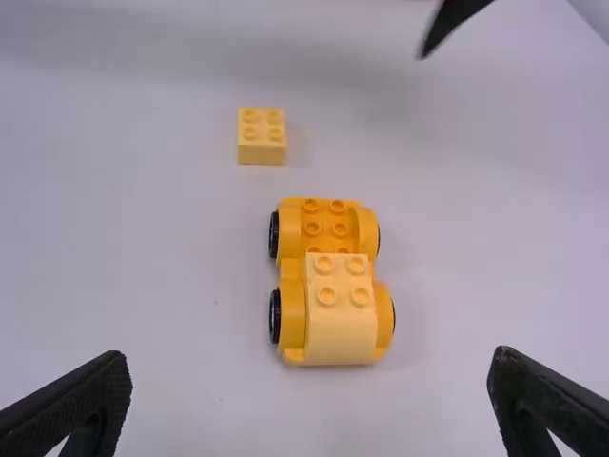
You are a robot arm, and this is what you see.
**Question:** In a depth map where nearer surfaces are rendered brighter, which of the studded yellow block at pixel (261,126) or the pale yellow block at pixel (341,309) would appear darker?
**Answer:** the studded yellow block

**Question:** Working up from the photo's lower edge, would the studded yellow block at pixel (261,126) be met sooner than the pale yellow block at pixel (341,309)?
**Answer:** no

**Question:** Considering only the pale yellow block at pixel (341,309) and the studded yellow block at pixel (261,126), is the studded yellow block at pixel (261,126) in the background or the foreground?
**Answer:** the background

